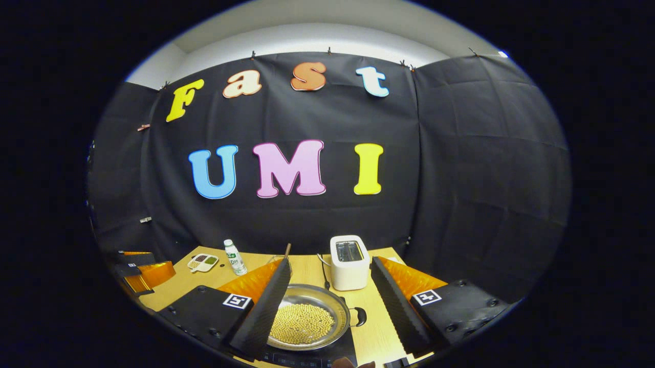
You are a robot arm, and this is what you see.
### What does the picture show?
A fisheye view of a gripper over a wooden table with a pan of small yellowish pieces, a bottle and a white appliance, in front of a black curtain with colorful letters.

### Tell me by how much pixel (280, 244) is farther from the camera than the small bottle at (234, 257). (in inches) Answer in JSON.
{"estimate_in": 14}

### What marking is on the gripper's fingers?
Black-and-white square tags

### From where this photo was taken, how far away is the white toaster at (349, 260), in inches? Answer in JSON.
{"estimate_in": 19}

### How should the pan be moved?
Keep it level to avoid spilling

